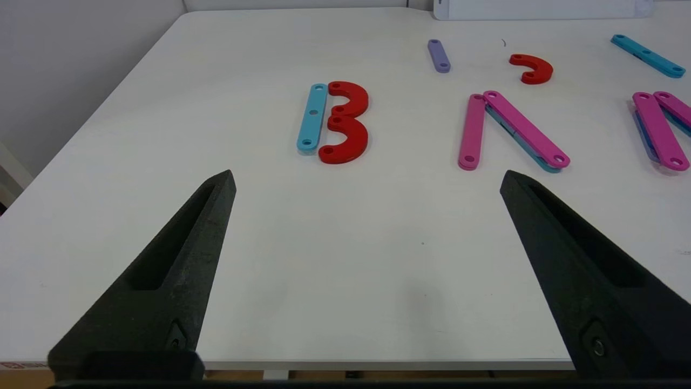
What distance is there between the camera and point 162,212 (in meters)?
0.294

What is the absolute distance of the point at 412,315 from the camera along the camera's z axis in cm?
22.7

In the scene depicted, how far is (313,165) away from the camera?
0.327 m

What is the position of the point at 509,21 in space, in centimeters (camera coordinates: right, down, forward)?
(26.0, -26.3, 53.4)

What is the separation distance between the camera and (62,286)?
250mm

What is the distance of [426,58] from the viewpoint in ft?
1.514

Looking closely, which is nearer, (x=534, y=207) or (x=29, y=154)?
(x=534, y=207)

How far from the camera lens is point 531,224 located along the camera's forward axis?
102mm

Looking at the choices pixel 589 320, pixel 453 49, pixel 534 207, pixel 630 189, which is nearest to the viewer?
pixel 589 320

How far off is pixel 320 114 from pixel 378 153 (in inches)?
3.07

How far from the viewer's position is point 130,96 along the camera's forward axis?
42.9 centimetres

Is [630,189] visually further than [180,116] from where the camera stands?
No

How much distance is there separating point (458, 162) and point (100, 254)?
12.10 inches

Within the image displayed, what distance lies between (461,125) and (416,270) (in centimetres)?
18.2

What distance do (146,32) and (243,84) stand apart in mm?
243

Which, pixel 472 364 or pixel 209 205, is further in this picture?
pixel 472 364

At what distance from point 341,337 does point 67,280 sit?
206 millimetres

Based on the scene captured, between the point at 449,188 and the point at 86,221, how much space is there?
0.310 meters

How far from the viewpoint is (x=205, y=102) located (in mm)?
411

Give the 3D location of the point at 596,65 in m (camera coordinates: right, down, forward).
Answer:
(0.319, -0.159, 0.432)

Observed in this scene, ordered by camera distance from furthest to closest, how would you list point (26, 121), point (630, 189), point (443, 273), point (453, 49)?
1. point (453, 49)
2. point (26, 121)
3. point (630, 189)
4. point (443, 273)

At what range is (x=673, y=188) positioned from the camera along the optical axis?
0.958 ft

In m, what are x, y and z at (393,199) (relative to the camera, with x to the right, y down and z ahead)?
(0.044, 0.006, 0.296)
